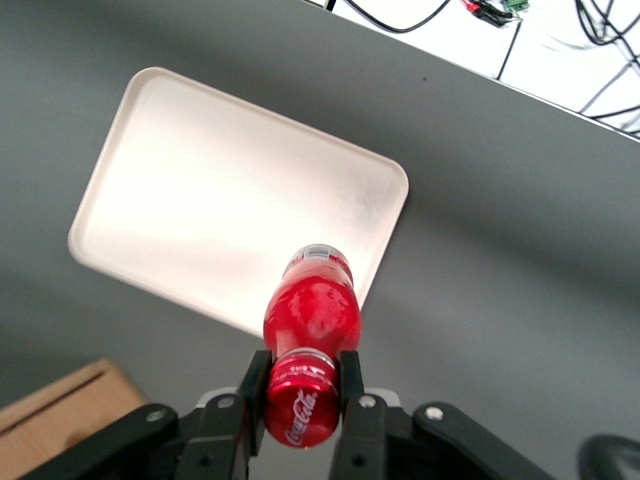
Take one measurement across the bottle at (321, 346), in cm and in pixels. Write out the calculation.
True size ≈ 3.7 cm
Edge pixels: (266, 346), (356, 346)
Apparent size = 356 − 266 = 90 px
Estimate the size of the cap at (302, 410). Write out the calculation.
True size ≈ 3.0 cm
Edge pixels: (302, 349), (302, 447)
Apparent size = 447 − 349 = 98 px
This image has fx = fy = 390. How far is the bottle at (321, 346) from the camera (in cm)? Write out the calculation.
Depth = focal length × true size / apparent size = 390 × 3.7 / 90 = 16.0 cm
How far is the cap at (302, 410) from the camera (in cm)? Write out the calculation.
Depth = focal length × true size / apparent size = 390 × 3.0 / 98 = 11.9 cm
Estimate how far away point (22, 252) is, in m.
0.48
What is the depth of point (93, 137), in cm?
48.2
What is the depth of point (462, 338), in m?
0.49
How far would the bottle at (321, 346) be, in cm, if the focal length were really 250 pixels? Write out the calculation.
Depth = focal length × true size / apparent size = 250 × 3.7 / 90 = 10.3 cm
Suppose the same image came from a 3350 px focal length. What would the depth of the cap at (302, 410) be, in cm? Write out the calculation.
Depth = focal length × true size / apparent size = 3350 × 3.0 / 98 = 102.6 cm
